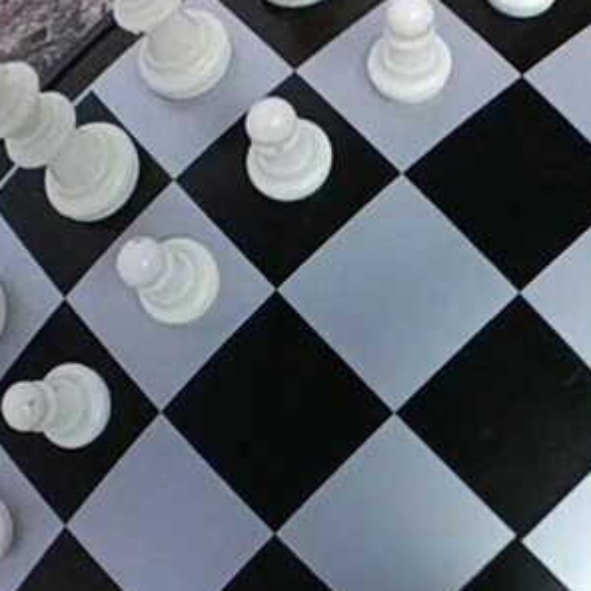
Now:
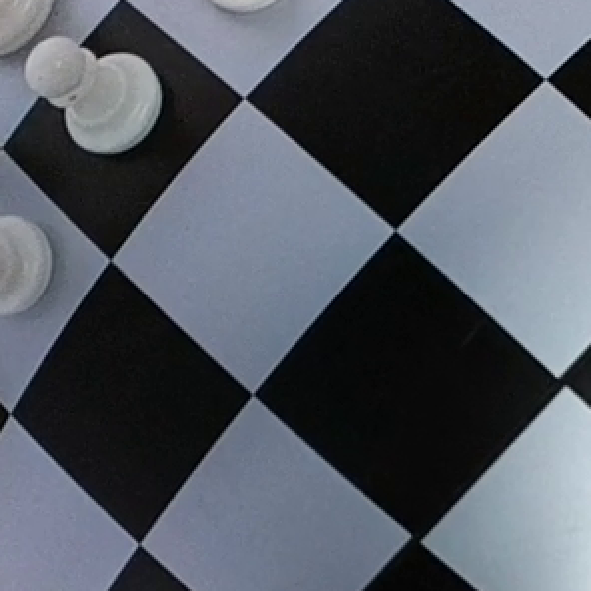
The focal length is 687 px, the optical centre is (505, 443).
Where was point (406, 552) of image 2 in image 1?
[509, 548]
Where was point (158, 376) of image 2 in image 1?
[311, 390]
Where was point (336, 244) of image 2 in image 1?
[470, 299]
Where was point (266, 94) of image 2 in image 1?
[420, 173]
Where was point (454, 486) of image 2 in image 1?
[551, 496]
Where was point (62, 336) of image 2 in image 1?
[222, 348]
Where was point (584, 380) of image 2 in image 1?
out of view
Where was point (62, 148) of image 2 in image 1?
[234, 188]
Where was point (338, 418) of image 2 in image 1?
[463, 436]
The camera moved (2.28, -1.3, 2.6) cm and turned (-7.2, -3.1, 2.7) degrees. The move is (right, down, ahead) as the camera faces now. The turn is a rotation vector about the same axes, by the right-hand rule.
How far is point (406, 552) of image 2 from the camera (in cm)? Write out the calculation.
Match in image 1: (509, 548)
Lens distortion: small
Without the rotation = (509, 548) rotated by (7.2, 3.1, -2.7) degrees = (549, 460)
Disparity in x = 549 - 406 = 143 px
Pixels from centre = 549 - 505 = 44 px
Depth = (focal length * move right - pixels from centre * move ahead) / disparity = (687 * 2.28 - 44 * 2.6) / 143 = (1566.36 - 114.4) / 143 = 1451.96 / 143 = 10.2 cm
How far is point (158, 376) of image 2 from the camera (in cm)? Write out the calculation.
Match in image 1: (311, 390)
Lens distortion: too large to triangulate
Depth: about 9.4 cm
